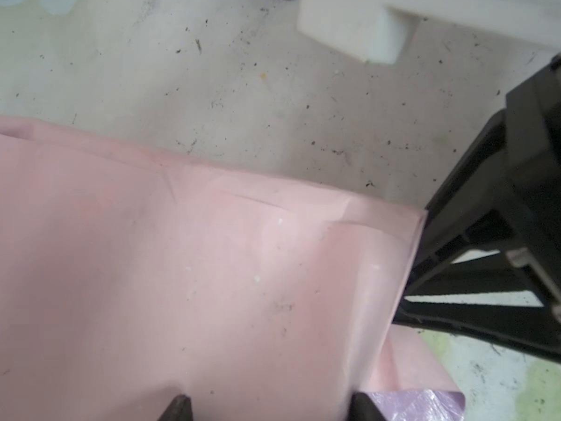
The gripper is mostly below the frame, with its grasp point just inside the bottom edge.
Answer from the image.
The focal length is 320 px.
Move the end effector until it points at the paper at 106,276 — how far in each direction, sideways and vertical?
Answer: Translate 5.7 centimeters to the left and 2.6 centimeters up.
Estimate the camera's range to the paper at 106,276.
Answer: Somewhere near 11.1 centimeters.
